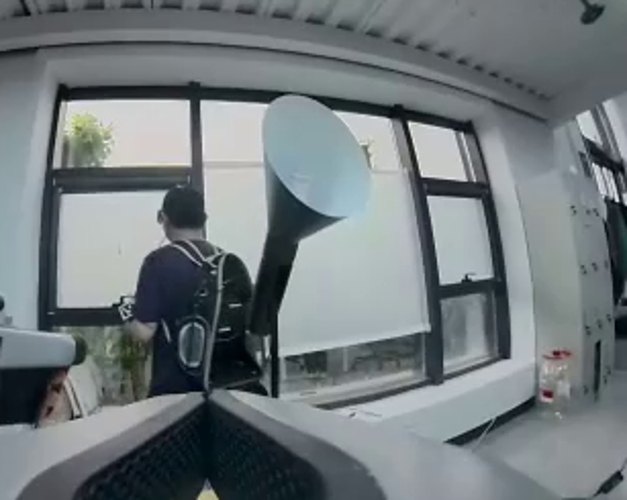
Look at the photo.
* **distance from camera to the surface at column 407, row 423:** 1.816 m.
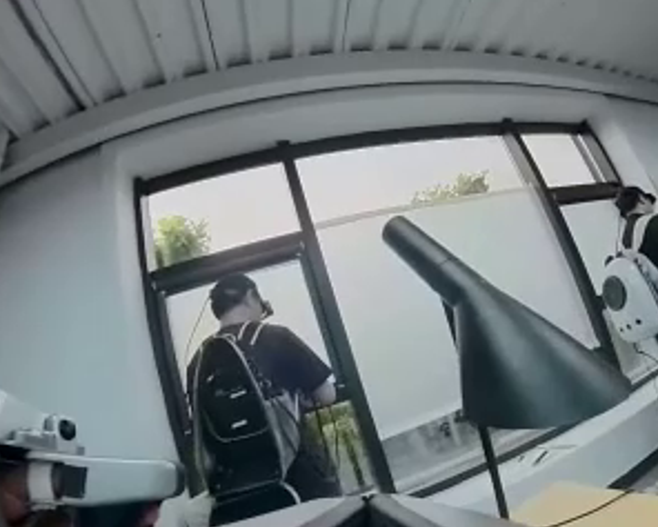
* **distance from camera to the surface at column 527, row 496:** 1.155 m.
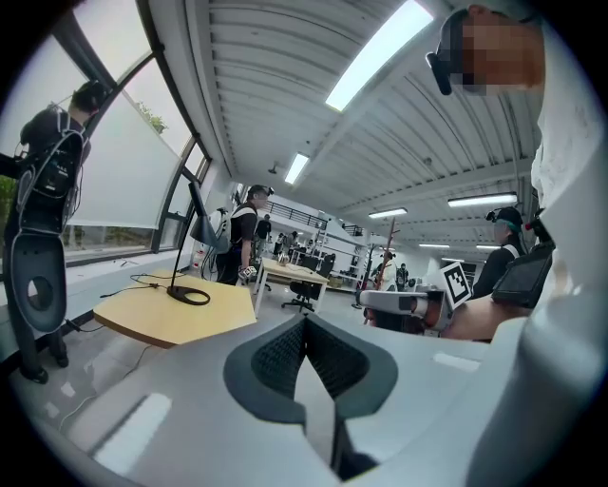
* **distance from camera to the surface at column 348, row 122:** 1.387 m.
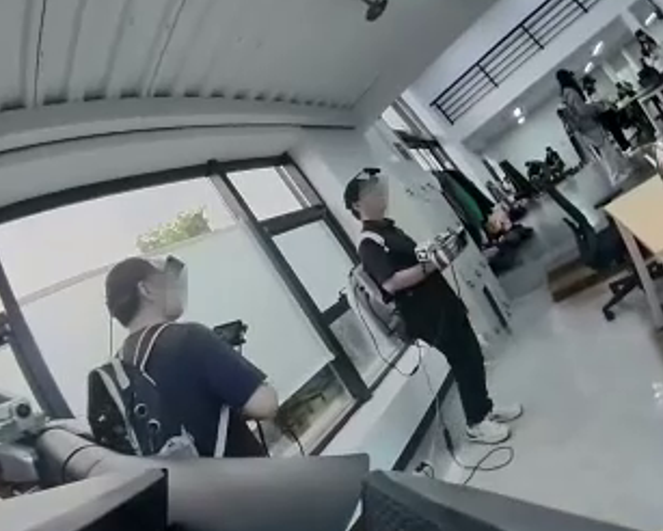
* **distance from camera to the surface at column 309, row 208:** 2.964 m.
